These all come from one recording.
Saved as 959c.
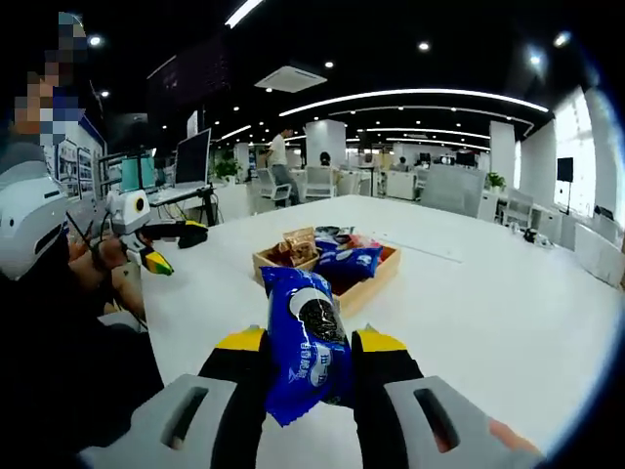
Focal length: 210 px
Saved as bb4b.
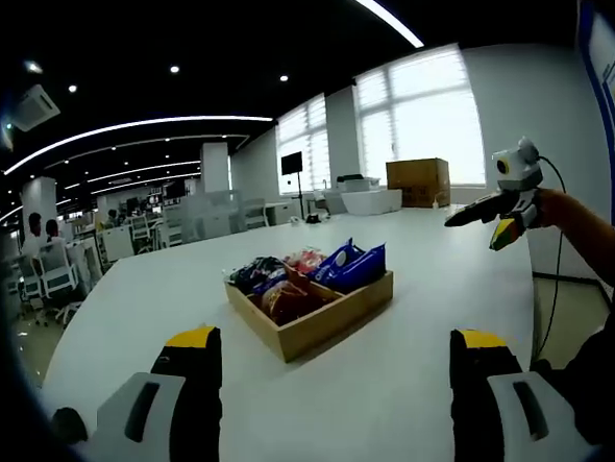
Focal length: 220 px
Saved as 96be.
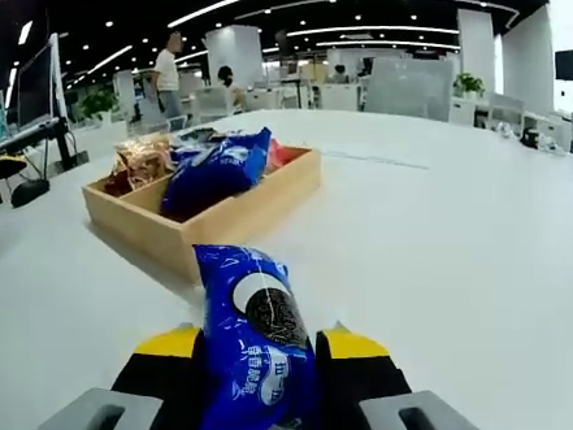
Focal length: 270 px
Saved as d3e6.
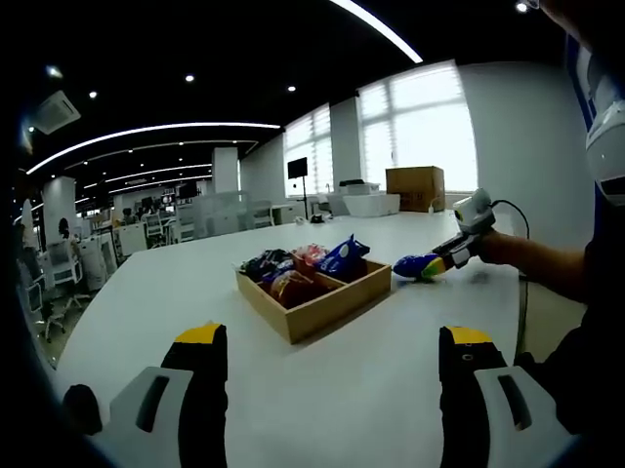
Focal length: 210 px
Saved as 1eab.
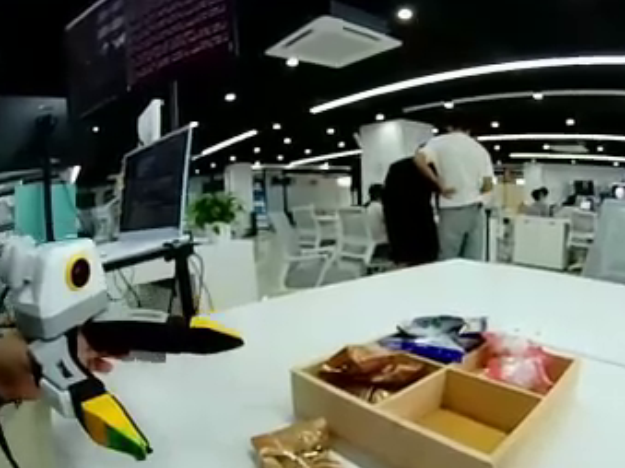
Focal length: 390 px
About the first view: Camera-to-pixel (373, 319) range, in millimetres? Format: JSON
{"value_mm": 271}
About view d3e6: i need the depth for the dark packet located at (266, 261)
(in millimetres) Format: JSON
{"value_mm": 339}
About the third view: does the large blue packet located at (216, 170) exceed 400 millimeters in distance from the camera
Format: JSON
{"value": false}
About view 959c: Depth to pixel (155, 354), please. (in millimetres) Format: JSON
{"value_mm": 185}
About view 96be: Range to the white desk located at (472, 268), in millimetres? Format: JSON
{"value_mm": 175}
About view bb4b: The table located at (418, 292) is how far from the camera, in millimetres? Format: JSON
{"value_mm": 326}
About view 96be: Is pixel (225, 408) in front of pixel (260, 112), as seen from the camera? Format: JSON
{"value": true}
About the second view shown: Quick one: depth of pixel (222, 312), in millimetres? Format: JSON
{"value_mm": 336}
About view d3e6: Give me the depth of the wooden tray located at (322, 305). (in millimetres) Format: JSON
{"value_mm": 244}
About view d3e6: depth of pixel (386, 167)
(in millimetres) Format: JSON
{"value_mm": 2802}
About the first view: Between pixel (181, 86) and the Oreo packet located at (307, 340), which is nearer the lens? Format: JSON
{"value": "Oreo packet located at (307, 340)"}
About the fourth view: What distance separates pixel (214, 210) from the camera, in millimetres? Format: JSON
{"value_mm": 1279}
